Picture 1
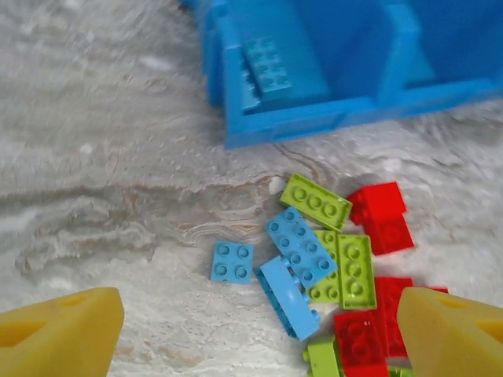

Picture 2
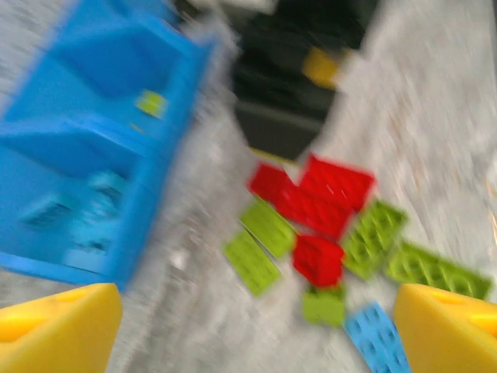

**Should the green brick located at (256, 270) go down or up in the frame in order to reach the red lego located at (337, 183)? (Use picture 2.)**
Up.

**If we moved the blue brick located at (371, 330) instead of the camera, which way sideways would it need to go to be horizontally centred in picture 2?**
Left.

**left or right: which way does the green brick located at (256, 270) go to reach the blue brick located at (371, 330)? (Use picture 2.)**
Right.

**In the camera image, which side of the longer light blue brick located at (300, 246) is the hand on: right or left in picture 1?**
Left.

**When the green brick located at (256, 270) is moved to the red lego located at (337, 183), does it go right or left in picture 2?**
Right.

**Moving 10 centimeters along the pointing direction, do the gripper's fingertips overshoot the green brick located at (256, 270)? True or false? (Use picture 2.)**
False.

